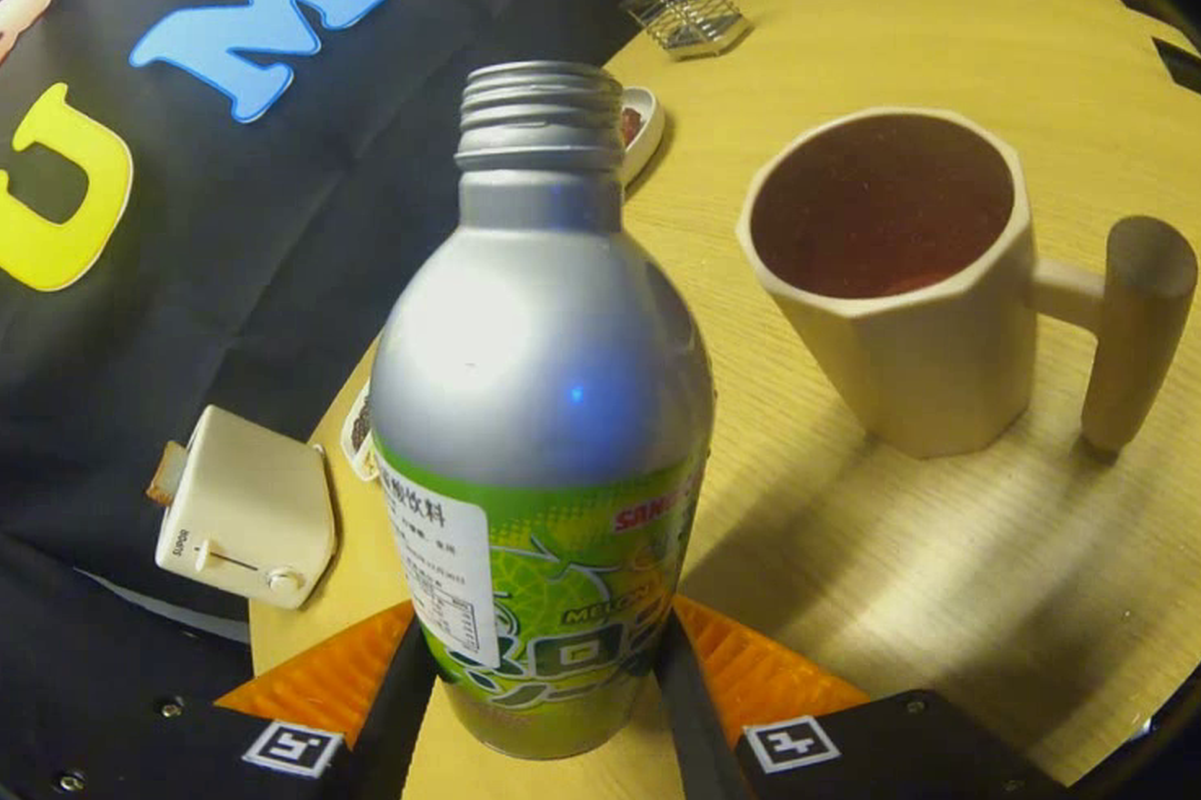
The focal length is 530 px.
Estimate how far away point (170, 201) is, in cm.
51.9
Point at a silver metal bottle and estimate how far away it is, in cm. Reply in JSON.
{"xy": [541, 378], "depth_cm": 7.3}
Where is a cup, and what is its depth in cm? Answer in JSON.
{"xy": [882, 232], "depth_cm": 14.5}
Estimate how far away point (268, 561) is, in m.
0.365
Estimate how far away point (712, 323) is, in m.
0.254
